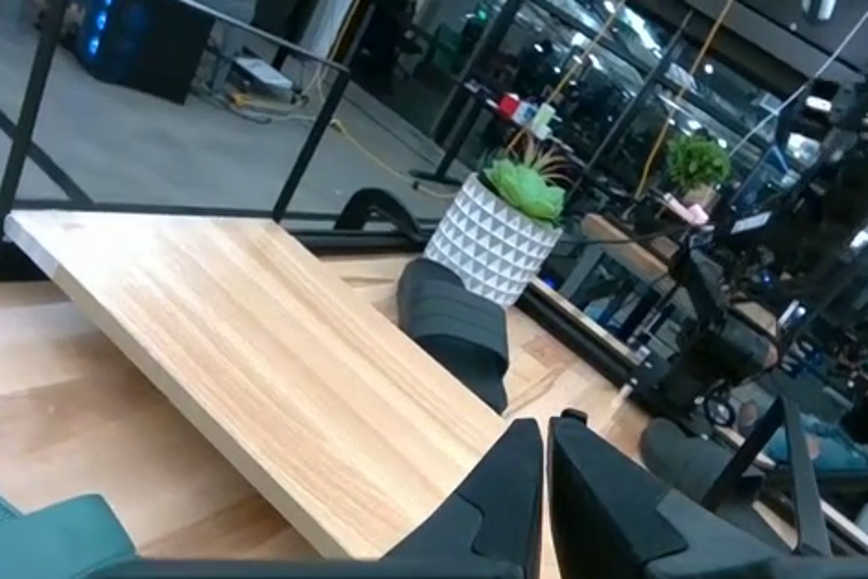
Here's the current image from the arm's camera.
Question: Along the approach direction, how far must the gripper still advance to reach the black slide seen at [456, 323] (centimeters)?
Answer: around 38.9 cm

Question: How far apart sideways are the gripper tips and the black slide seen at [456, 323], and in what direction (centimeters)?
Answer: left by 3.7 cm

